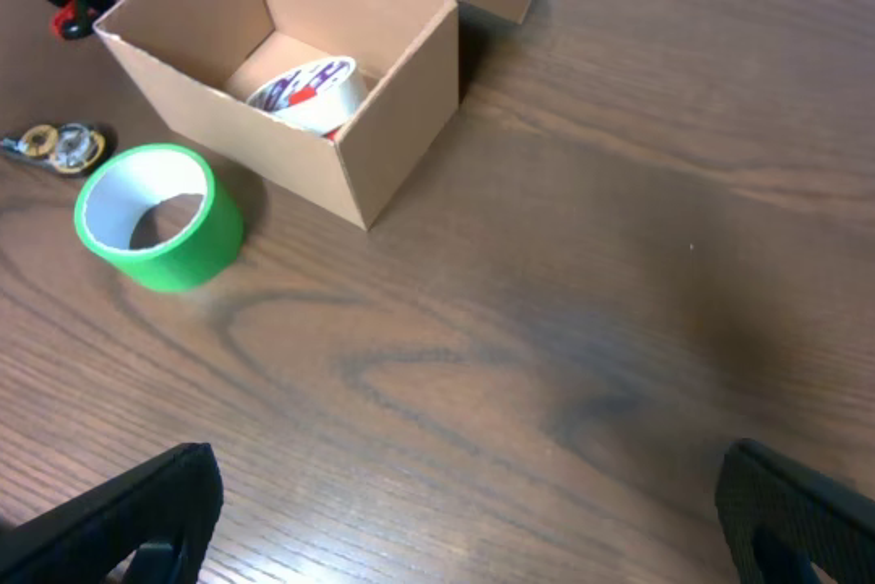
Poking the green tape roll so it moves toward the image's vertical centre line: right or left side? Left
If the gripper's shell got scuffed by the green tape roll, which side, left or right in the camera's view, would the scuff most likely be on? Left
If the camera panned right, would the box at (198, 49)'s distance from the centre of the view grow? Yes
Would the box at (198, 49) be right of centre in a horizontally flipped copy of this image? Yes
